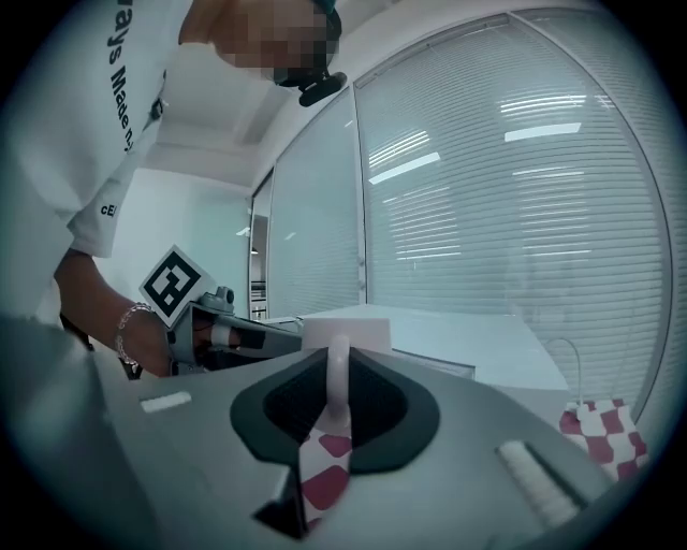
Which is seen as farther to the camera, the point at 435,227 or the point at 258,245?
the point at 258,245

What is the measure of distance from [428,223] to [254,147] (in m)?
3.724

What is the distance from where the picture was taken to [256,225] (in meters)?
2.555

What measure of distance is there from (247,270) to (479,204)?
290.8 centimetres

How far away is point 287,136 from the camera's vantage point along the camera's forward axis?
153.7 cm

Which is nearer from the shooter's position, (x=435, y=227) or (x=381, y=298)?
(x=435, y=227)

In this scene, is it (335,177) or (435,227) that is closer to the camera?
(435,227)

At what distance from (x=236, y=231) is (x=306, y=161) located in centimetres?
186.7

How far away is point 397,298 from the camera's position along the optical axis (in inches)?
25.11

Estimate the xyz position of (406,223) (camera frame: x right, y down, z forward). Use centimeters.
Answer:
(25.2, -19.4, 62.0)

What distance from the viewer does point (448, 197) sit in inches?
19.53

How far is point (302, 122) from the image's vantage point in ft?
4.226

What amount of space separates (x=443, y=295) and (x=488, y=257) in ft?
0.640

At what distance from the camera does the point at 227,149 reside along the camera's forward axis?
2.199m

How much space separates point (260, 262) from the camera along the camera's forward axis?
261.5 cm

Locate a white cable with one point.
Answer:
(579, 373)

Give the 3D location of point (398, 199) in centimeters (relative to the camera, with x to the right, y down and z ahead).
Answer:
(23.4, -31.1, 64.4)

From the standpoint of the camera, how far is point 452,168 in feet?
1.557
